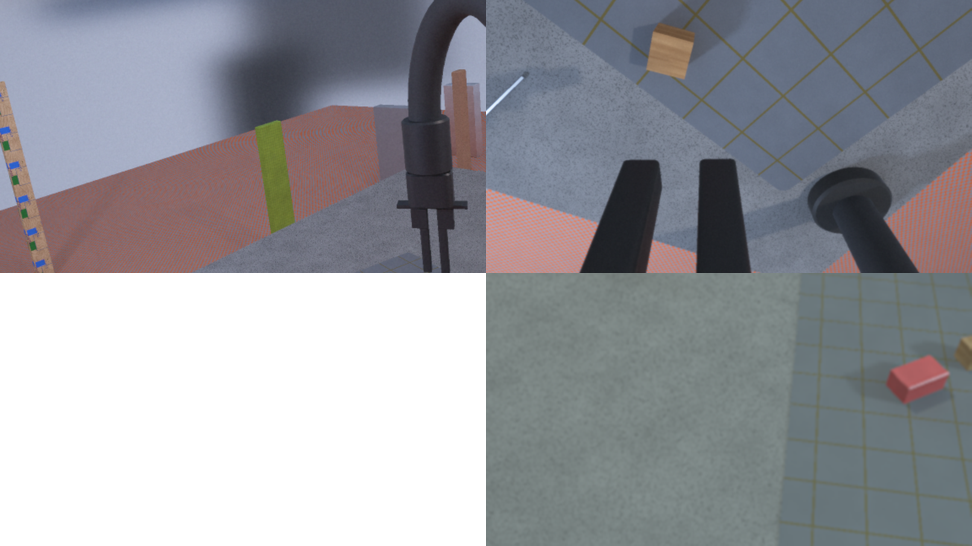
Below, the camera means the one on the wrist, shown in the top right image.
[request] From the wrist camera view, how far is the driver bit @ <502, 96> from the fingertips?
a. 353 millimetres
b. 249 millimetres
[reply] b
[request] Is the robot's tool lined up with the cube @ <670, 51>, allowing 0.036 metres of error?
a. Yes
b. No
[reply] a
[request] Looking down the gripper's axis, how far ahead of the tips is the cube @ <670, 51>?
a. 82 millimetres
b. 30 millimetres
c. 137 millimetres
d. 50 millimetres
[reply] c
